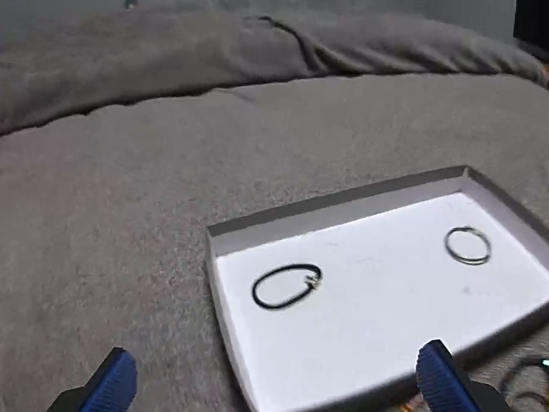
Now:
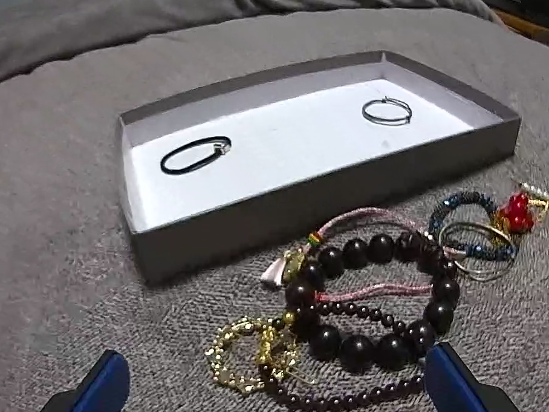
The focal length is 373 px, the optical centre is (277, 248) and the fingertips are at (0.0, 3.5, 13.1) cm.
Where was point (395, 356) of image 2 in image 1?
out of view
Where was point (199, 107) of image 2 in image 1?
[286, 222]
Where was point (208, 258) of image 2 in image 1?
out of view
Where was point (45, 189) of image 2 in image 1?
[126, 294]
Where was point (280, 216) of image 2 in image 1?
[378, 398]
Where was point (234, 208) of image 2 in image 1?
[348, 400]
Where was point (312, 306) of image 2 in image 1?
out of view
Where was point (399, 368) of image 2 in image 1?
out of view
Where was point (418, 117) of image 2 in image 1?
[497, 255]
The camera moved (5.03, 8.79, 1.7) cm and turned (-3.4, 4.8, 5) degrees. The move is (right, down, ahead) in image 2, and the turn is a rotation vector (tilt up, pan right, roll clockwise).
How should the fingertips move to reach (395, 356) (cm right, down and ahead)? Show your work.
In image 1: out of view, so can't triangulate
Estimated depth ≈ 14.5 cm
Right of the camera ≈ 4.9 cm
Down from the camera ≈ 4.5 cm
Offset = (right, down, depth) - fingertips = (4.9, 4.5, 14.5) - (0.0, 3.5, 13.1) = (4.9, 1.0, 1.4) cm
Between the fingers? maybe
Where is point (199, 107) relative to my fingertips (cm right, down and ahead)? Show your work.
In image 1: (286, 222)
Lens distortion: too large to triangulate
Estimated depth ≈ 32.6 cm
Right of the camera ≈ -7.3 cm
Down from the camera ≈ -13.1 cm
Offset = (right, down, depth) - fingertips = (-7.3, -13.1, 32.6) - (0.0, 3.5, 13.1) = (-7.3, -16.6, 19.5) cm
Between the fingers? no
